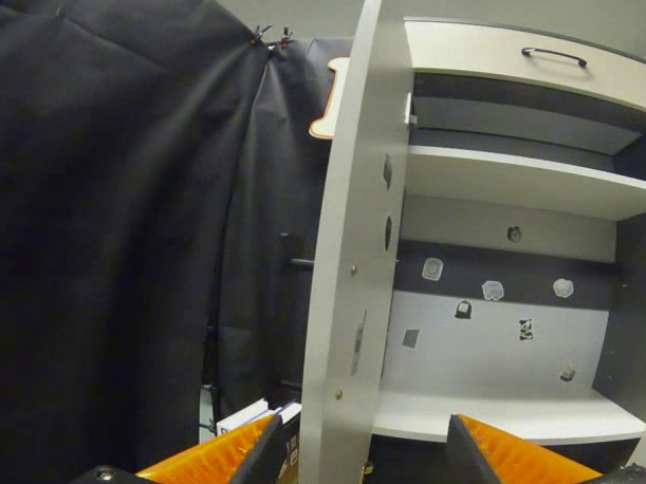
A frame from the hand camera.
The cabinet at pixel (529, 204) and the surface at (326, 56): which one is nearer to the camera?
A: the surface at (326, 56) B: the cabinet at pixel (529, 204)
B: the cabinet at pixel (529, 204)
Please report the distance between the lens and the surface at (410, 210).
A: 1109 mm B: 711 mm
B: 711 mm
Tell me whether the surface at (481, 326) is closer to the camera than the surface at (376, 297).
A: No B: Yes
A: No
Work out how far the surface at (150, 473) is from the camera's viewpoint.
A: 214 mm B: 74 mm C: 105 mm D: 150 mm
B: 74 mm
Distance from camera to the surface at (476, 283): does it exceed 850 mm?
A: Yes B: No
B: No
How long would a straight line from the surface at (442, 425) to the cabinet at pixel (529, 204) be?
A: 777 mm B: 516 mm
B: 516 mm
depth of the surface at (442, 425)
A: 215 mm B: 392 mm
B: 392 mm
